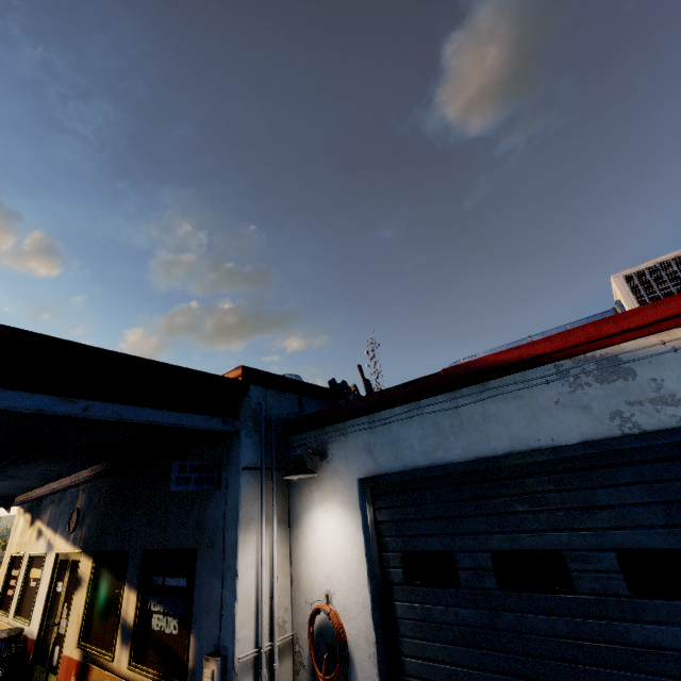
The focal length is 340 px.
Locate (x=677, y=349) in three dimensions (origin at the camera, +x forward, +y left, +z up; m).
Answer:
(2.92, -2.89, -0.08)

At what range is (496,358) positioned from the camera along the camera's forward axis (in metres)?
3.80

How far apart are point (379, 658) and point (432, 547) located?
52.6 inches

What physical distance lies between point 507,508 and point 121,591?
6632 mm

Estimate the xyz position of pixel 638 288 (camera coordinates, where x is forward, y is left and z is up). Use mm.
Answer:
(3992, -3499, 605)

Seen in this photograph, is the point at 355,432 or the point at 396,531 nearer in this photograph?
the point at 396,531

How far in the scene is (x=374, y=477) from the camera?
15.0 ft

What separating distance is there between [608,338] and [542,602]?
8.33 feet

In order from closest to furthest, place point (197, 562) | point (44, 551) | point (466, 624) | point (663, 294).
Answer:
1. point (466, 624)
2. point (663, 294)
3. point (197, 562)
4. point (44, 551)

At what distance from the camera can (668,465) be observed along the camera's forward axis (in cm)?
289

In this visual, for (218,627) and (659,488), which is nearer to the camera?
(659,488)

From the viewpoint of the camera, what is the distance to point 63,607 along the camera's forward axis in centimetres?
768

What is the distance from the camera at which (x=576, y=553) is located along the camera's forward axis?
311 centimetres

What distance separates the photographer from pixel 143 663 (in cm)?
514

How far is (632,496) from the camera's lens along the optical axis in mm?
2977

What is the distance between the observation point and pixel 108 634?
602 cm

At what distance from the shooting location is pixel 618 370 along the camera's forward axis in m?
3.14

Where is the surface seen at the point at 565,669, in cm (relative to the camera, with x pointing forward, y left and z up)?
(294, -195, -285)

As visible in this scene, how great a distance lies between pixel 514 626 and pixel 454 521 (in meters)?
0.97

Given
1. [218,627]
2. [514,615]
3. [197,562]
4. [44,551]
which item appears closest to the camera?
[514,615]

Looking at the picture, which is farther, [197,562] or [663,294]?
[197,562]

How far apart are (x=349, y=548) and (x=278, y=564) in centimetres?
117

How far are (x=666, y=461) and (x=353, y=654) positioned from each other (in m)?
3.88
